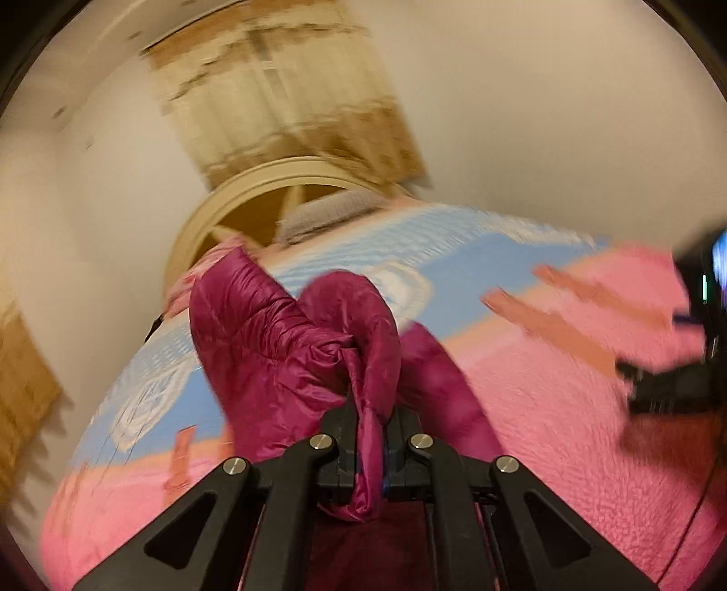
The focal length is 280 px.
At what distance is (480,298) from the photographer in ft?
1.407

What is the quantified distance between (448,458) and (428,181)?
2062 mm

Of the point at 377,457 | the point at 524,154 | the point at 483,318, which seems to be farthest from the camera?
the point at 524,154

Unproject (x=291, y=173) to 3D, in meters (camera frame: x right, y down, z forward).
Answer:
(-0.476, -0.889, 1.585)

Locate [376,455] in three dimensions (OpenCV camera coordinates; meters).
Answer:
(0.003, 0.041, 0.073)

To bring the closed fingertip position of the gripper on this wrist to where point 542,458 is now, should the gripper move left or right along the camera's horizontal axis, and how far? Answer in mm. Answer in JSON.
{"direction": "right", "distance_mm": 151}

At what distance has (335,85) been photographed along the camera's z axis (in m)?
1.374

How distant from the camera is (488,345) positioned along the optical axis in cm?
33.3

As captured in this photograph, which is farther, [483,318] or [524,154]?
[524,154]

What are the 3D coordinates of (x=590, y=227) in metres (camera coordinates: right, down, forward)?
(1.174, -0.444, 1.065)

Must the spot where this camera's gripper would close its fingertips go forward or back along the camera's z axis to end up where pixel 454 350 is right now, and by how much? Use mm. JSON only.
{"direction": "forward", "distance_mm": 218}

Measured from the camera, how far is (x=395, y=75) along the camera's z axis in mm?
1441

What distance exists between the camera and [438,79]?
1455 millimetres

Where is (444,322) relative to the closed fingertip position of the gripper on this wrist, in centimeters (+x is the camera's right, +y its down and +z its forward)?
(11.8, -2.0, 28.2)

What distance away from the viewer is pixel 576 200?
1073 mm

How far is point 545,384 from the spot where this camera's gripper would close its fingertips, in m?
0.222

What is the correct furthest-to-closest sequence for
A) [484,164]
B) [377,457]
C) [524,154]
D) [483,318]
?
[484,164] > [524,154] > [483,318] > [377,457]

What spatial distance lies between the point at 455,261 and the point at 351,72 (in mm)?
1703

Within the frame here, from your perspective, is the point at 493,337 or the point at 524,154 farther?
the point at 524,154

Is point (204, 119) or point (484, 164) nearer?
point (204, 119)

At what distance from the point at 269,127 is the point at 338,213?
816 mm

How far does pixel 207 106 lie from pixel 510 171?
2.060m

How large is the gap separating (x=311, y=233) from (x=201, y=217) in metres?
0.827

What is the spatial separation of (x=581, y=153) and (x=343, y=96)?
1.453 m

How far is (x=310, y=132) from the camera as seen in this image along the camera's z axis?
1520mm

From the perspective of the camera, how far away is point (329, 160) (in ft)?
5.260

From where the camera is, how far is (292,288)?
788 mm
